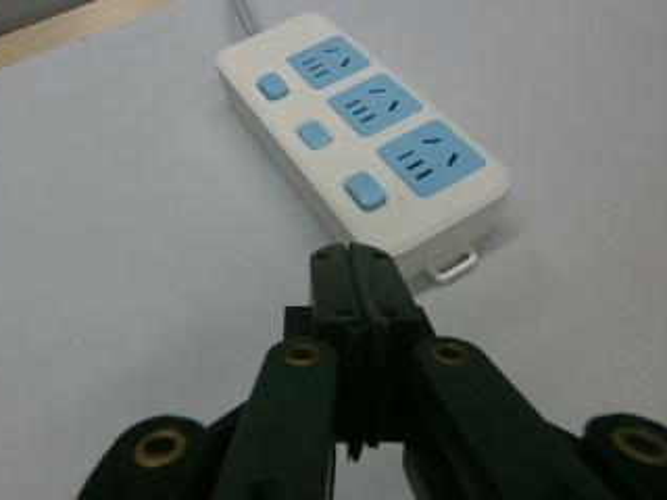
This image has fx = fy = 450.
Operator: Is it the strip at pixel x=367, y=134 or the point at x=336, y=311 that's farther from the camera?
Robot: The strip at pixel x=367, y=134
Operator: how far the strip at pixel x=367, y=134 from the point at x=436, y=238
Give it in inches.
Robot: 2.4in
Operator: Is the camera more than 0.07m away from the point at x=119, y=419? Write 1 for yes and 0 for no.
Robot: 1
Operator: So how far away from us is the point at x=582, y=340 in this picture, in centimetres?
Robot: 18.2cm
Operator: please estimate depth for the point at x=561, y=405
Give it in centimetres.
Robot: 16.9cm
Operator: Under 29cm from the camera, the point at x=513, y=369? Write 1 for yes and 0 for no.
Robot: 1
